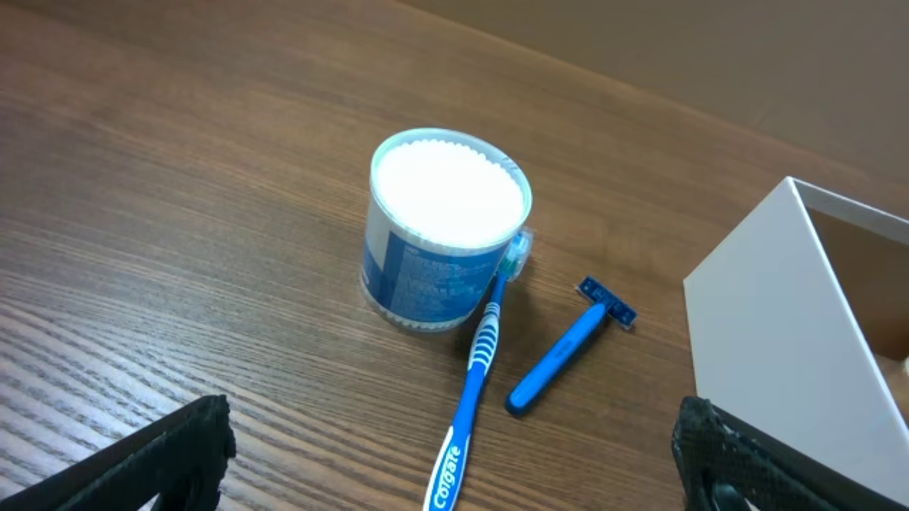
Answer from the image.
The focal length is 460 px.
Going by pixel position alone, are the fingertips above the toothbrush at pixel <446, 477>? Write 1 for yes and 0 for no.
1.
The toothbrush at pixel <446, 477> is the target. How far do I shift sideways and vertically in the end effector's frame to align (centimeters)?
You'd move 0.4 centimeters left and 11.2 centimeters down.
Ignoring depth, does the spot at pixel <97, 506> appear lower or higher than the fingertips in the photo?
In the photo, the spot at pixel <97, 506> appears lower than the fingertips.
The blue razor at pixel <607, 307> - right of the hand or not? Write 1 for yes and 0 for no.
1
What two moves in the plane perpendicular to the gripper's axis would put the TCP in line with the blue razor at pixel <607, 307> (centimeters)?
Shift 9.8 centimeters right and 8.8 centimeters down.
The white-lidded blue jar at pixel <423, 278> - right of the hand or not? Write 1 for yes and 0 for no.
0
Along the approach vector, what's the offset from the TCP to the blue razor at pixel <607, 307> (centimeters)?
Roughly 18.2 centimeters.
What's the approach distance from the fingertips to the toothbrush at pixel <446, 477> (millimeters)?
Close to 74 millimeters.
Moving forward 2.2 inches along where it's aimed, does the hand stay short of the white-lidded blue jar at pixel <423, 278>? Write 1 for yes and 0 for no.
1
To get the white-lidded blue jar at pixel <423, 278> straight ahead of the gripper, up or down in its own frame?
It's down.
